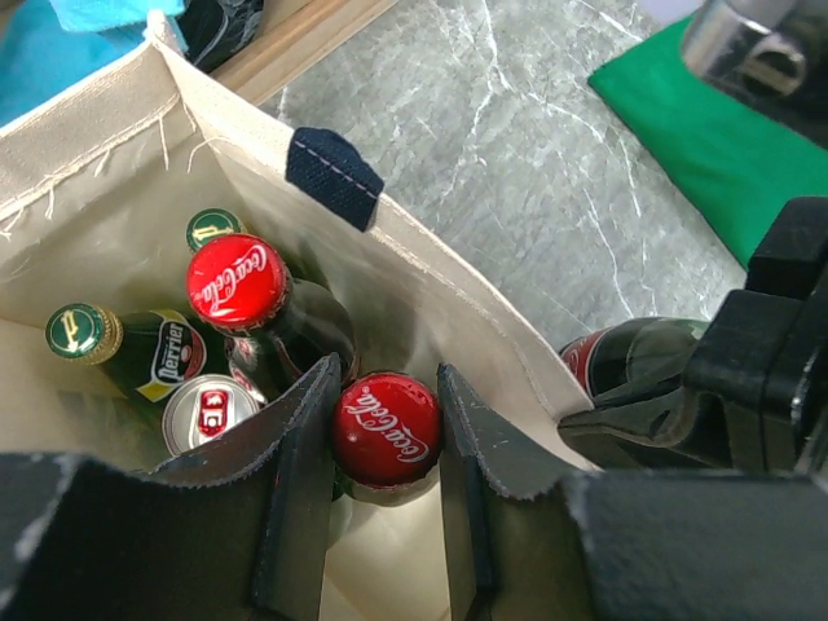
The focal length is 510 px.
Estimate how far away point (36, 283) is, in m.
0.22
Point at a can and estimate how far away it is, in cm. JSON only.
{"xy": [207, 412], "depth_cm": 27.2}
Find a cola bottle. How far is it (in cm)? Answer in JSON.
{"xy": [384, 434], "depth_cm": 11.4}
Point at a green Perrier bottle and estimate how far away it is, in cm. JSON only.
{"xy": [130, 343], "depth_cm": 25.6}
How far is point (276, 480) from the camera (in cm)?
6.5
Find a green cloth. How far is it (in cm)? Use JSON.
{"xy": [725, 142], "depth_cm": 46.2}
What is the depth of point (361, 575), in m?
0.38
